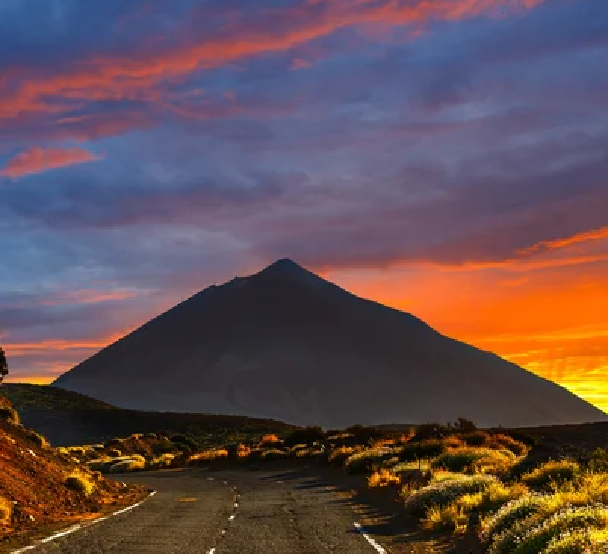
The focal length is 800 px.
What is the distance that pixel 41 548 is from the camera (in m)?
18.3

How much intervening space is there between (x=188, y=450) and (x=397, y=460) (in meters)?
41.2

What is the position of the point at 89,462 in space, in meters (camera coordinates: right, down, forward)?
(-17.04, 14.73, 63.42)

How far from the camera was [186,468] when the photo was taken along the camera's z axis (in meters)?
60.4

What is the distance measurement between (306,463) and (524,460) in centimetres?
2403

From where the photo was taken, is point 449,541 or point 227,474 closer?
point 449,541

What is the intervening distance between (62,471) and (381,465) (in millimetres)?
15763

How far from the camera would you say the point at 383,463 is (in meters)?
41.2

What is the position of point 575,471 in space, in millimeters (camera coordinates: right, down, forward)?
(8948, 6409, 26953)

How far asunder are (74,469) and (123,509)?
8.83m

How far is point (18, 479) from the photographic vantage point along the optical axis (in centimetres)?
2952

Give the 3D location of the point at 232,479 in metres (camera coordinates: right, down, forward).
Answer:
(-4.07, 11.39, 45.33)

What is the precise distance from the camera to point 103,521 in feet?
80.6

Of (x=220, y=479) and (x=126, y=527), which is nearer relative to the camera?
(x=126, y=527)

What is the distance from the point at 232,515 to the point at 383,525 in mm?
5461

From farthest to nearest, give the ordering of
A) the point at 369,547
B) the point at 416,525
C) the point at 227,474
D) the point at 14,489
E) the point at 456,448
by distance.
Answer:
1. the point at 227,474
2. the point at 456,448
3. the point at 14,489
4. the point at 416,525
5. the point at 369,547

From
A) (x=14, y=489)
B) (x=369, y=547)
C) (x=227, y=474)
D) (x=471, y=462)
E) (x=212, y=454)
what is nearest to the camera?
(x=369, y=547)

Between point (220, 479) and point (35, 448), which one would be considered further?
point (220, 479)

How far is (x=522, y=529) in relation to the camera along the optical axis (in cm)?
1651

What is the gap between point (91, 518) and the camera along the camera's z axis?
84.3 ft

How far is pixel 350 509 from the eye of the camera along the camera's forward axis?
27541 mm

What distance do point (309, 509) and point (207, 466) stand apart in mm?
34612

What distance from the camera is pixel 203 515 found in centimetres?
2609
